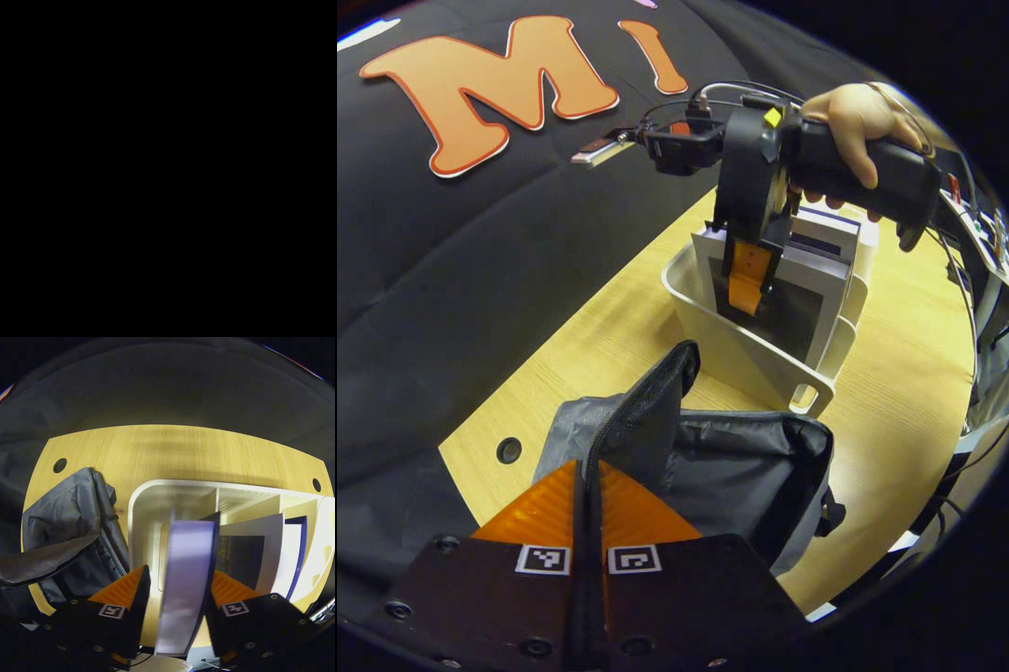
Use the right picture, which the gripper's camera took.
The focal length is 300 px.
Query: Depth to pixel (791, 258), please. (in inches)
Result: 9.6
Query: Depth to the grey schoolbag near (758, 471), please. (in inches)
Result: 13.3
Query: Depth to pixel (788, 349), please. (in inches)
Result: 13.1
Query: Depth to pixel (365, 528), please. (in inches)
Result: 9.5
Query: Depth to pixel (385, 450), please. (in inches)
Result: 12.4
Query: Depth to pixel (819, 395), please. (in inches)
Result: 11.7
